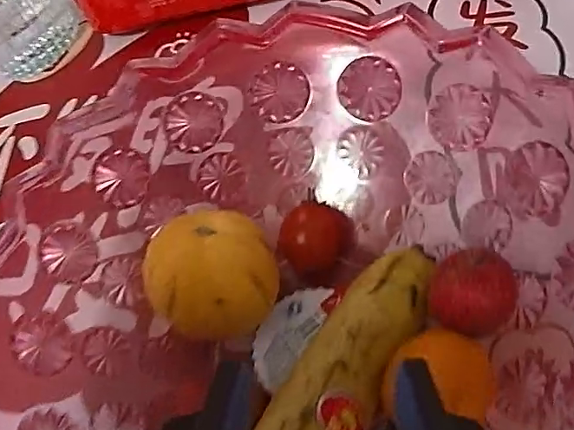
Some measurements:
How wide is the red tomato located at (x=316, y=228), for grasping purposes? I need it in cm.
2.8 cm

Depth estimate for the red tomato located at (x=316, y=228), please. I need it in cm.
22.8 cm

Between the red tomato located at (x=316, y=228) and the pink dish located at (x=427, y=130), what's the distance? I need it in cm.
6.6 cm

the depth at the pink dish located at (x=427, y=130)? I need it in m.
0.228 m

